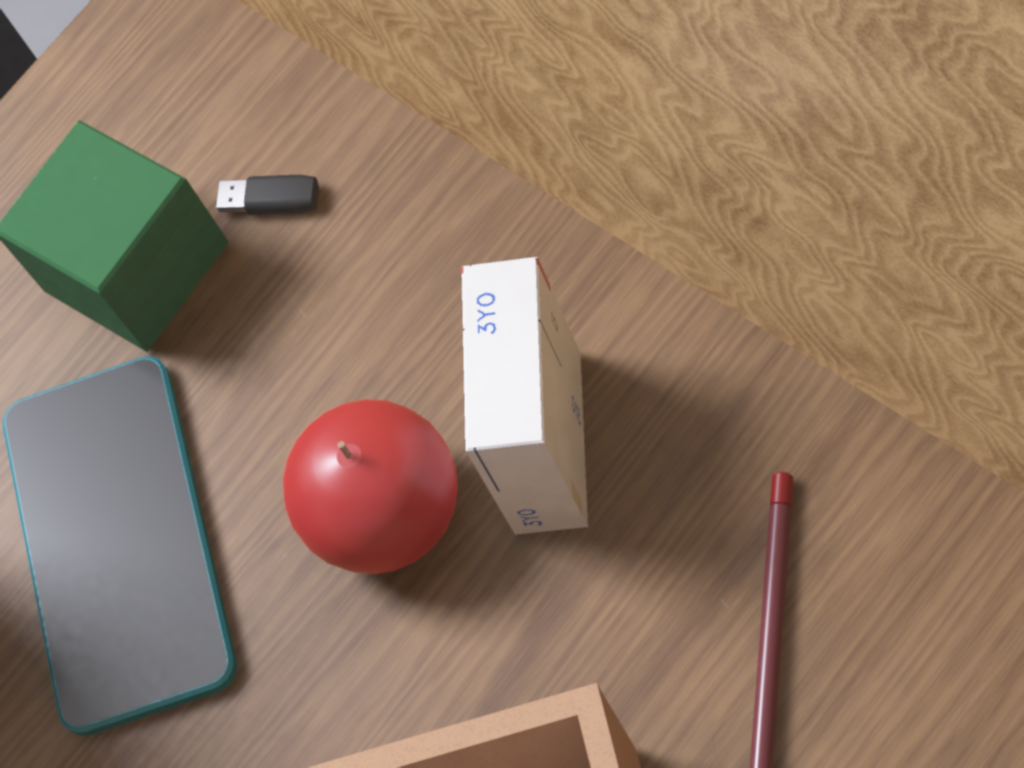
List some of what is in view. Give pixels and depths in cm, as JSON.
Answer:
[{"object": "block", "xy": [112, 235], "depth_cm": 94.4}, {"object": "USB stick", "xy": [269, 195], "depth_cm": 99.1}]

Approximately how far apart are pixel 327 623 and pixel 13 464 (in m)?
0.14

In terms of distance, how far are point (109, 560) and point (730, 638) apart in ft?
0.77

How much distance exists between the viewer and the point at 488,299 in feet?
2.85

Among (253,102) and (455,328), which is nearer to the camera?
(455,328)

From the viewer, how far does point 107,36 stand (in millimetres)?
1052

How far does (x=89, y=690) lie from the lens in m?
0.92

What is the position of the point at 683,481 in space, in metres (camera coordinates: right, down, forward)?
(0.062, 0.035, 0.914)

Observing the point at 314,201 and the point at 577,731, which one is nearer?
the point at 577,731

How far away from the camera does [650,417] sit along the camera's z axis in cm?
92.8

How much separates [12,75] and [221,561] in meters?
0.67

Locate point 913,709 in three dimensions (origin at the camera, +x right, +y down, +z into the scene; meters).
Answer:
(0.137, 0.111, 0.862)

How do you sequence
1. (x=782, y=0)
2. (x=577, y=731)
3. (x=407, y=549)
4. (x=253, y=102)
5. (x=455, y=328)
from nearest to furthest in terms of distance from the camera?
(x=782, y=0)
(x=577, y=731)
(x=407, y=549)
(x=455, y=328)
(x=253, y=102)

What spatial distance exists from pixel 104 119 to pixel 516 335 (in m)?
0.26

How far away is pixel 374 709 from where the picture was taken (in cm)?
90.4

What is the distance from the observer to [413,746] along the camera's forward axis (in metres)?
0.81

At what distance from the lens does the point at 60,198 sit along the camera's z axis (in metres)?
0.96

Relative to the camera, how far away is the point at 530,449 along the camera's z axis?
0.85 m
